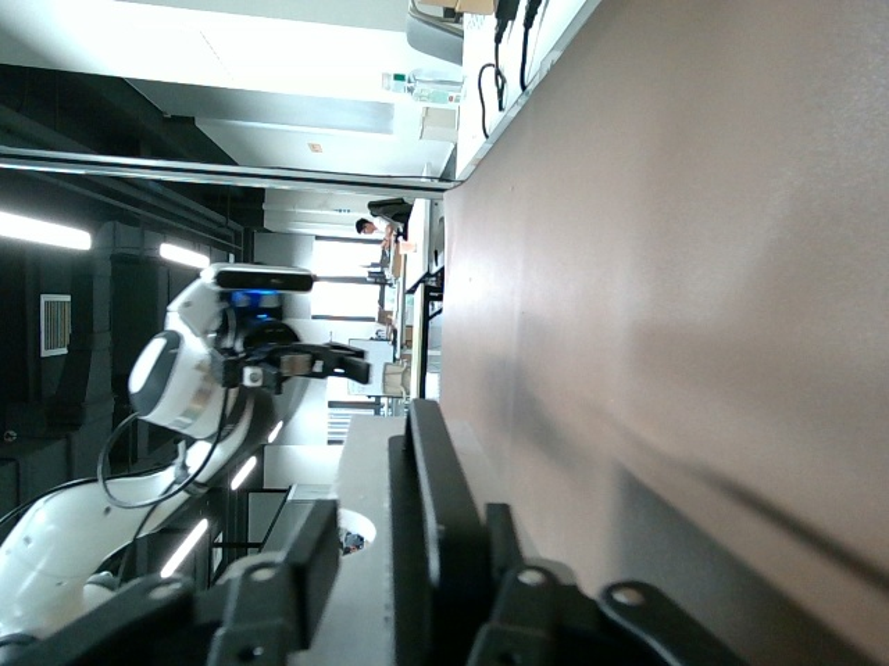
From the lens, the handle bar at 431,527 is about 14.7cm away.
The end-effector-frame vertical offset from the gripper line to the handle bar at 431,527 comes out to 0.9cm up.
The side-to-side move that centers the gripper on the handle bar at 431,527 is 0.6cm right.
